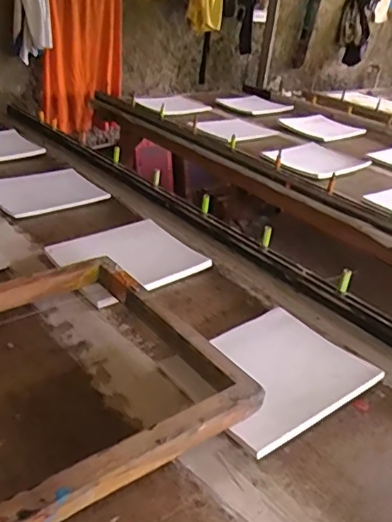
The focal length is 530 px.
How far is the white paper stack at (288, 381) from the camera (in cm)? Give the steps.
Edge pixels: (231, 435), (355, 355)
True size ≈ 21.9 cm
Size in the image = √((355 − 231)² + (435 − 355)²) = 148 px
Depth = focal length × true size / size in the image = 530 × 21.9 / 148 = 78.4 cm
